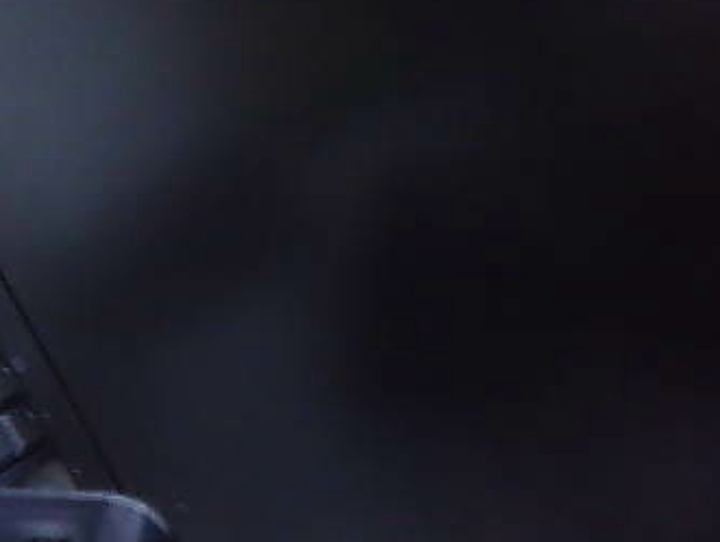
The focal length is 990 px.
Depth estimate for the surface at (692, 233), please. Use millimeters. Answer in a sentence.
The distance from the camera to the surface at (692, 233) is 218 millimeters.
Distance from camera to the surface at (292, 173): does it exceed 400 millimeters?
nope
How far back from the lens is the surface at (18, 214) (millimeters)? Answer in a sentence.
The distance from the camera to the surface at (18, 214) comes out to 287 millimeters.
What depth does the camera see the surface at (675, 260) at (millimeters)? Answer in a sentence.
The range from the camera to the surface at (675, 260) is 220 millimeters.
